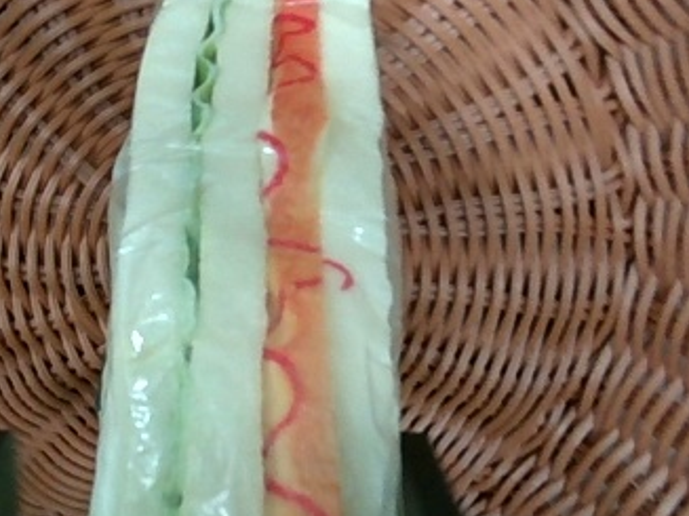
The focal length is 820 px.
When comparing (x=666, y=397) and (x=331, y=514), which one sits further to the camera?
(x=666, y=397)

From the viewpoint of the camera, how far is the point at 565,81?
211 mm

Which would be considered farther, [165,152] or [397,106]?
[397,106]

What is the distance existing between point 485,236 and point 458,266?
11mm

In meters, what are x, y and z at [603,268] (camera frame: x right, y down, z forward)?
(0.068, 0.002, 0.225)

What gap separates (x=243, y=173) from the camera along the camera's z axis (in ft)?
0.501

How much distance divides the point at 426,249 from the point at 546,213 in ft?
0.108

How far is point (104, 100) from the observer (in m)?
0.212

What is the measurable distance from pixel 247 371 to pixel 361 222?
0.037m

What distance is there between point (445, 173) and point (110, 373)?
113 mm

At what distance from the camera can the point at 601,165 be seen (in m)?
0.217

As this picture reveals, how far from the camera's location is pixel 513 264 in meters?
0.227

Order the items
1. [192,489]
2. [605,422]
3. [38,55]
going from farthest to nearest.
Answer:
[605,422] → [38,55] → [192,489]

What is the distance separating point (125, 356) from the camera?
0.136 metres

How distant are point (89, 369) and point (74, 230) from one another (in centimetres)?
4.2

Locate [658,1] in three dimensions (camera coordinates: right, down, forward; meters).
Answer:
(0.069, -0.057, 0.184)

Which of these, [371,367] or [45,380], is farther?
[45,380]

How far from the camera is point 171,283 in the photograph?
14.1 cm

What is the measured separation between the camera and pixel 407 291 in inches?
9.07

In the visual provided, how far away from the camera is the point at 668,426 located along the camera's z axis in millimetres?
218

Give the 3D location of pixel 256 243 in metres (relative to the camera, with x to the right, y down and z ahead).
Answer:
(-0.016, -0.003, 0.145)

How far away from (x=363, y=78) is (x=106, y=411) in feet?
0.277

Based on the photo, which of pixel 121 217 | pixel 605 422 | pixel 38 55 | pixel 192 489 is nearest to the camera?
pixel 192 489
